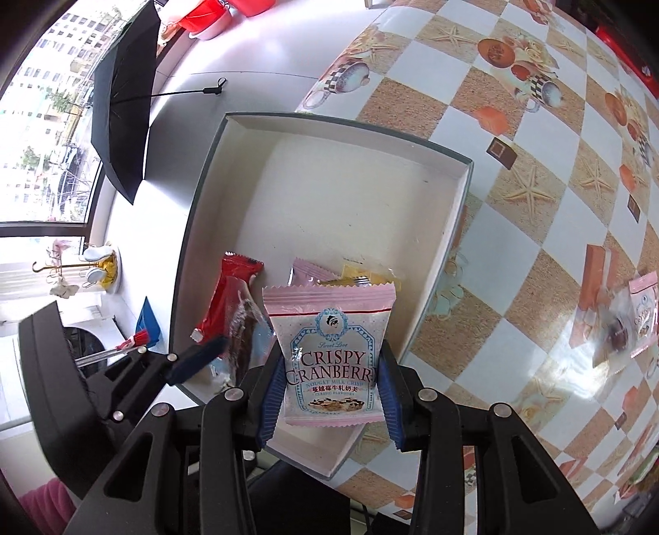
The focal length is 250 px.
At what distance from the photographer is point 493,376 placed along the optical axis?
0.182 meters

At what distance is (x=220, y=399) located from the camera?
0.069 metres

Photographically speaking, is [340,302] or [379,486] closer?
[340,302]

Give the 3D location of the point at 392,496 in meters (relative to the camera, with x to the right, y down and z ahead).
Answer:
(0.071, 0.257, 0.216)

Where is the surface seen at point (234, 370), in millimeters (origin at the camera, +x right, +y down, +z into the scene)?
(-90, 83, 211)

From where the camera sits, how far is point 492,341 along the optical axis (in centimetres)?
18.2

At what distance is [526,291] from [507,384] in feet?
0.280

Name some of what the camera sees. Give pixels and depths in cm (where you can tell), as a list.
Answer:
- black umbrella [120, 99]
- pink cranberry nougat packet [332, 350]: 10.2 cm

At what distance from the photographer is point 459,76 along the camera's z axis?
169 mm

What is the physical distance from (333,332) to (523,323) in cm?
17.9

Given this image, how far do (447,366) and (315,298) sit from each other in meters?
0.157

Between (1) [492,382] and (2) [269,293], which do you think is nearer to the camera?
(2) [269,293]

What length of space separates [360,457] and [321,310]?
0.716 feet

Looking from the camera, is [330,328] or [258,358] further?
[258,358]

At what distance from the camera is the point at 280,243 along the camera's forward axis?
0.714ft

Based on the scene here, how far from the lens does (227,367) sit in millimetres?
213

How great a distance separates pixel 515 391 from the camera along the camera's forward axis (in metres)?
0.175

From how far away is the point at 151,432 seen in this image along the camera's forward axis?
1.91 inches
